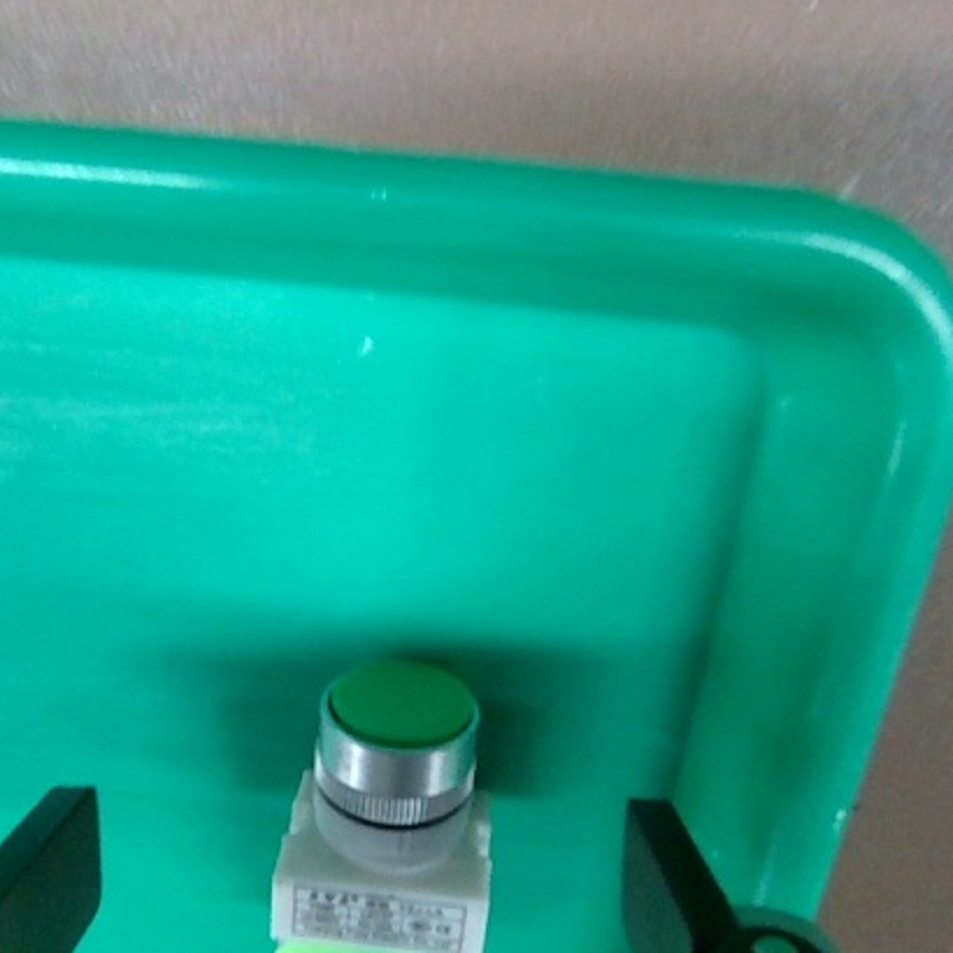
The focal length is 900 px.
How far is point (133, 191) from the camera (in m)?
0.114
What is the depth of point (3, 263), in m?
0.145
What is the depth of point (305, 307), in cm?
14.4
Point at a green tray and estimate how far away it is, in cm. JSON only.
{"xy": [82, 440], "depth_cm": 15.6}
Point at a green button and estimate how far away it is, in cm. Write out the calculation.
Pixel: (393, 703)
Edges: (331, 704), (475, 704)
Size in pixels = 475 − 331 = 144 px
True size ≈ 2.4 cm
Distance from the camera = focal length × true size ÷ size in pixels = 900 × 2.4 ÷ 144 = 15.0 cm
